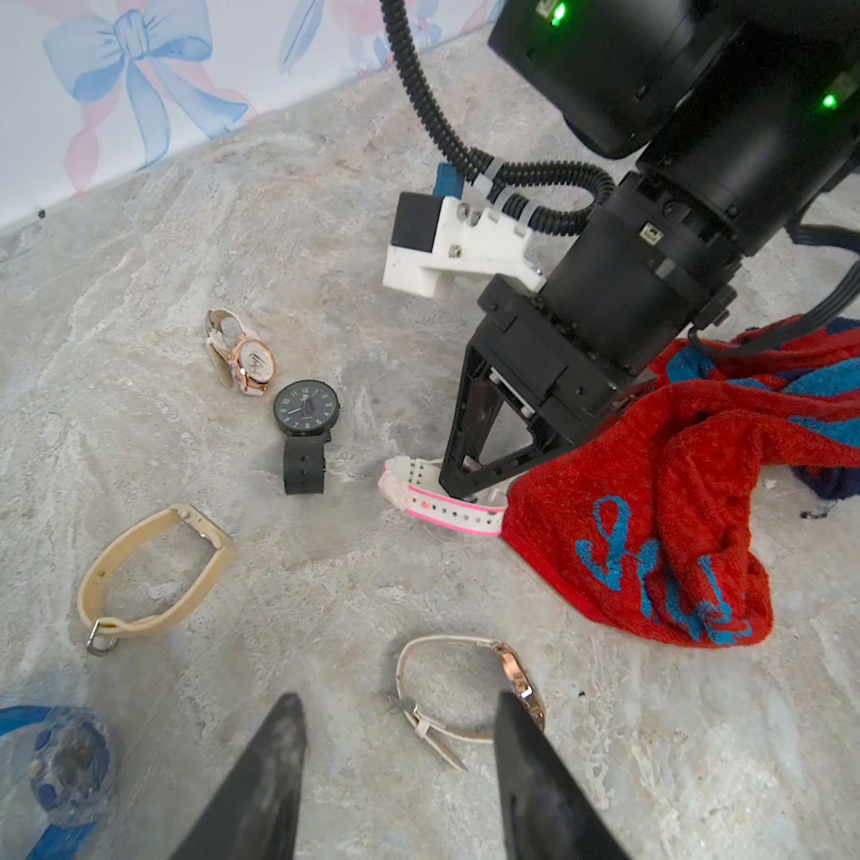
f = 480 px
Question: The black watch won't move. To reach it, does the beige strap at (135,539) go up or down in the image?
Answer: Up

Question: For a robot that picked up the red towel at (627,521), which way would it carry it to reach the white strap at (407,485), left or right in the frame?
Answer: Left

Question: To reach the red towel at (627,521), which way would the black watch need to slide across the image, right or left?
Answer: Right

Question: Reply with right or left: which side of the white strap at (407,485) is the beige strap at (135,539) on in the image?
Answer: Left

